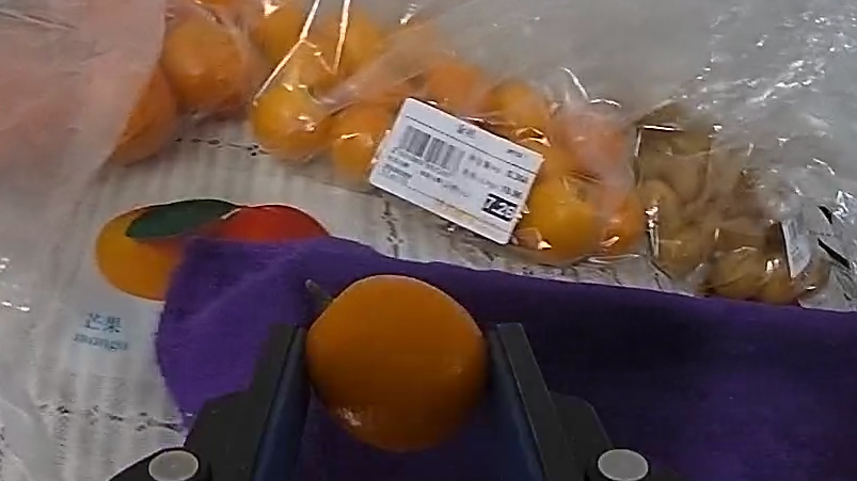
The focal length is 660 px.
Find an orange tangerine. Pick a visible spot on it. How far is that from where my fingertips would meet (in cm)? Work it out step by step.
Where the fingertips would meet: pixel (395, 346), depth ≈ 13.1 cm
Orange tangerine: pixel (396, 358), depth ≈ 10.6 cm
Forward = object depth − fingertip depth = 10.6 − 13.1 = -2.5 cm
Right of the fingertips ≈ 0.0 cm
Down from the fingertips ≈ -0.5 cm
Straight-line distance = √(forward² + right² + down²) = √((-2.5)² + 0.0² + (-0.5)²) = 2.5 cm
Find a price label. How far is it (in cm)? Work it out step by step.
Position in the image: (460, 161)
Opposite edges: (384, 137), (526, 203)
Size in pixels = √((526 − 384)² + (203 − 137)²) = 157 px
Actual size ≈ 5.9 cm
Distance = focal length × actual size / size in pixels = 660 × 5.9 / 157 = 24.8 cm
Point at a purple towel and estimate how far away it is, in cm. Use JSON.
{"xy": [684, 396], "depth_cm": 22.2}
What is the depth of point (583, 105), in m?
0.273
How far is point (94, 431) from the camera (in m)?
0.161
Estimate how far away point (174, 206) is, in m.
0.222
